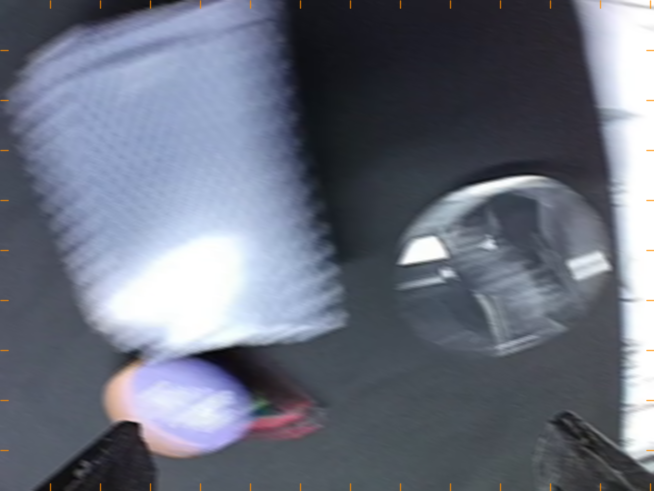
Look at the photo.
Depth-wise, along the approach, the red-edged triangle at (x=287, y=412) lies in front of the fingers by 2.5 in.
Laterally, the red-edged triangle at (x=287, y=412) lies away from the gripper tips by 0.8 in to the left.
